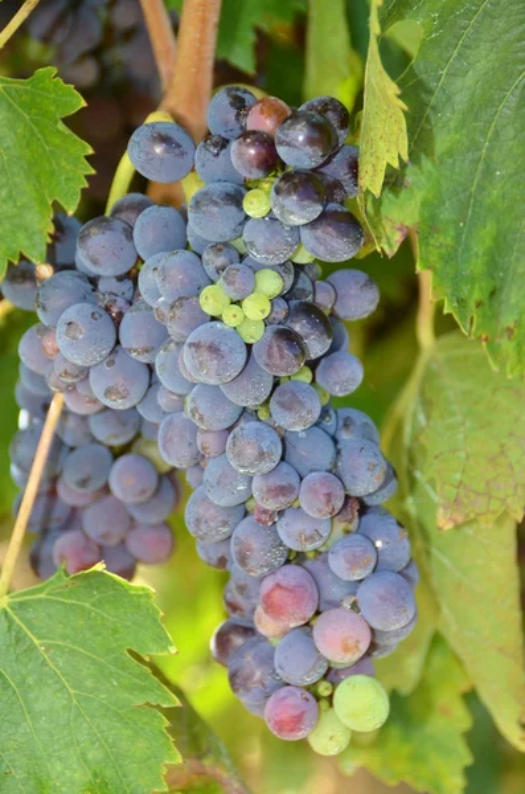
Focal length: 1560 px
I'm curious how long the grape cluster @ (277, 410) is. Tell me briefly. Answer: I'd guess 16.5 cm.
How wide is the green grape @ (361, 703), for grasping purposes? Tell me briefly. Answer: Around 1.4 cm across.
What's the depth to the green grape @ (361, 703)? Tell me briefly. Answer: The green grape @ (361, 703) sits about 38.3 cm away.
